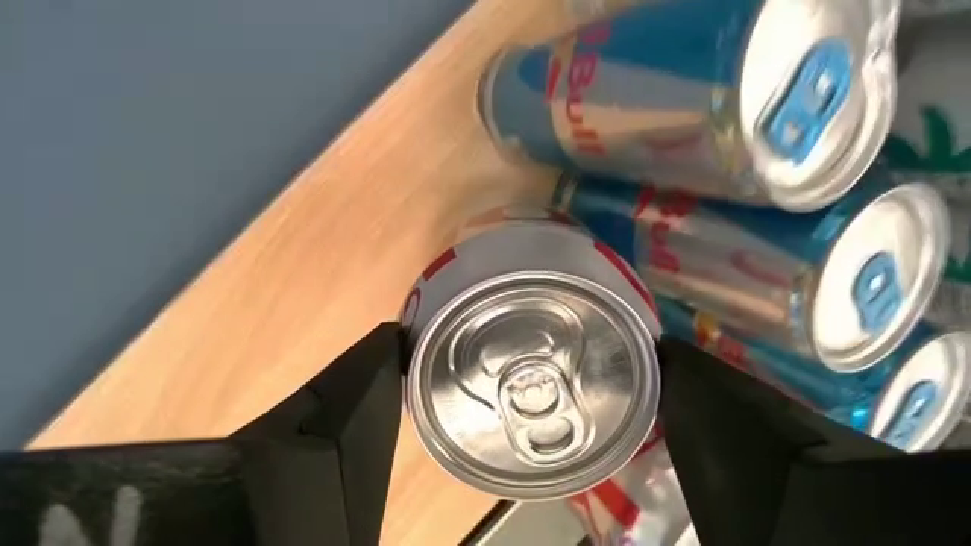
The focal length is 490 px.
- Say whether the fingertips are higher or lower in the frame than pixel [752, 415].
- Higher
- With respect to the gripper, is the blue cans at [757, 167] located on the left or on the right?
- Right
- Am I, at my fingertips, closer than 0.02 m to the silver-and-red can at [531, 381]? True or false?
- True
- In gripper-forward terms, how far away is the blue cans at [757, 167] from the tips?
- 0.008 m
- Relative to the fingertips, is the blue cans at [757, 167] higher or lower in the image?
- Higher
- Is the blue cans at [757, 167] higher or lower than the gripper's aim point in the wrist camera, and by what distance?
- Up by 0.041 m
